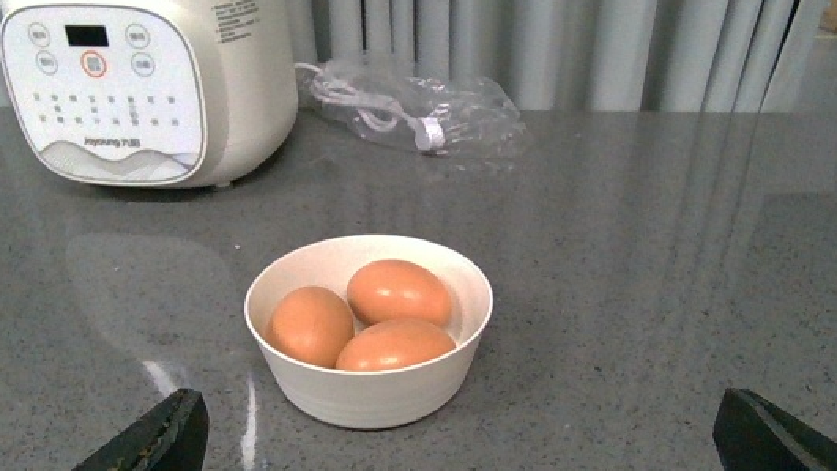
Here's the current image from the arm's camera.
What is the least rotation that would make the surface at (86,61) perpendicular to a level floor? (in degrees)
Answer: Roughly 1°.
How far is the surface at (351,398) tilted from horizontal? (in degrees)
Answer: Roughly 75°.
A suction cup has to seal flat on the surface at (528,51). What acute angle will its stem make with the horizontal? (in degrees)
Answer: Roughly 2°.
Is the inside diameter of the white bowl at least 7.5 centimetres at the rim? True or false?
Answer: True.
